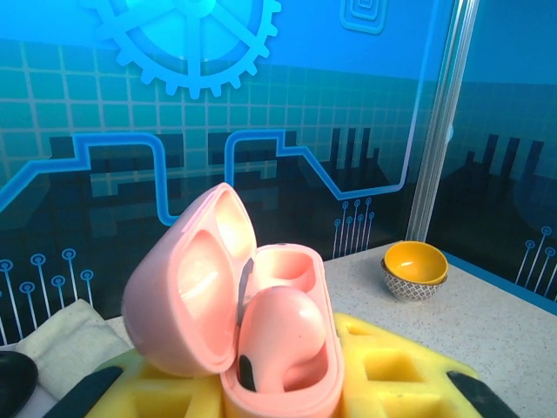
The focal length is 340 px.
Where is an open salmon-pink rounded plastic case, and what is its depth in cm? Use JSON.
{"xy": [191, 287], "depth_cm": 6.2}
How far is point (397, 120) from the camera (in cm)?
77.0
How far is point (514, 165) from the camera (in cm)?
71.3
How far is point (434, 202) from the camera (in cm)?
88.1
